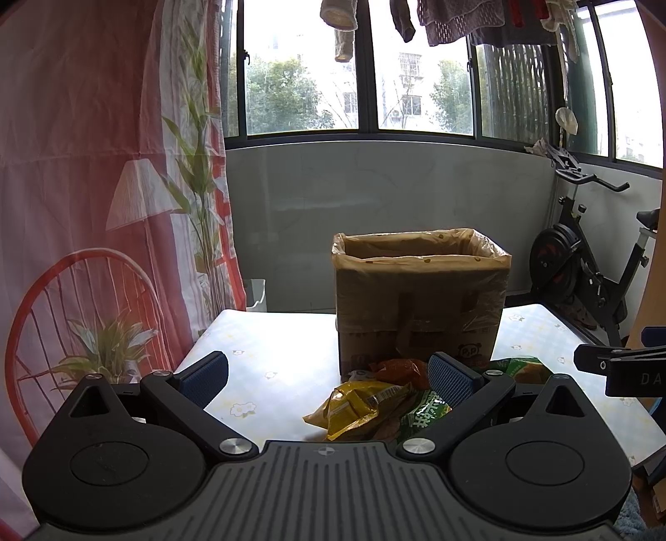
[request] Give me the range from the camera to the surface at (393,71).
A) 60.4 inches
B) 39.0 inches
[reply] A) 60.4 inches
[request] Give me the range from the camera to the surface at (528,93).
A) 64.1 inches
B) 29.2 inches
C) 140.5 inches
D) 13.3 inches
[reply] A) 64.1 inches
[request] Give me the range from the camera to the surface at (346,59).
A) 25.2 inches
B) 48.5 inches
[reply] B) 48.5 inches
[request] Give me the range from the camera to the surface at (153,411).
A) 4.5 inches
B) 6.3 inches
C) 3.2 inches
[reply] C) 3.2 inches
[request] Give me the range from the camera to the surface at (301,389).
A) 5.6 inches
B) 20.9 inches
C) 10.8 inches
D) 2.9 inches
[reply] B) 20.9 inches
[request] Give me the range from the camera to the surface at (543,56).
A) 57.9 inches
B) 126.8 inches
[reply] A) 57.9 inches
